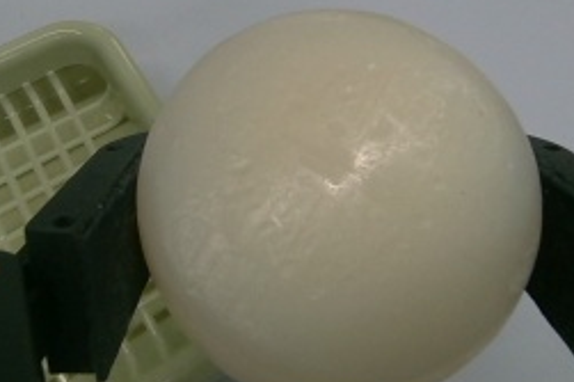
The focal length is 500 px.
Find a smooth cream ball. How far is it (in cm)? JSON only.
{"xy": [339, 197], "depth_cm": 6.7}
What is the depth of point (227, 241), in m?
0.068
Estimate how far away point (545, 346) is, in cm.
15.3
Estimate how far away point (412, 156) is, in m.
0.069
